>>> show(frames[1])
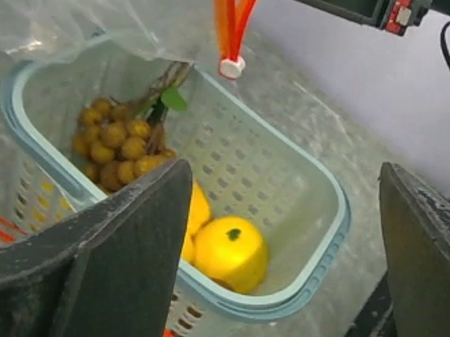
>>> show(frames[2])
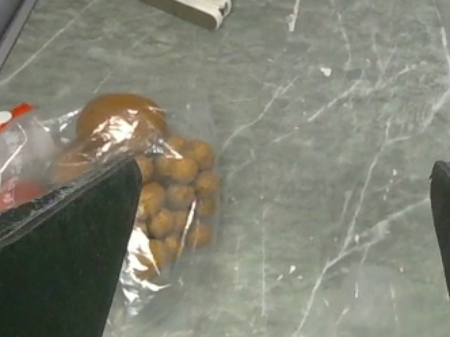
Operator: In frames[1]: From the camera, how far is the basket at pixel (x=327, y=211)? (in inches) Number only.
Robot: 19.7
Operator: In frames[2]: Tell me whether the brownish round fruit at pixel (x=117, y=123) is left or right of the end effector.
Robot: left
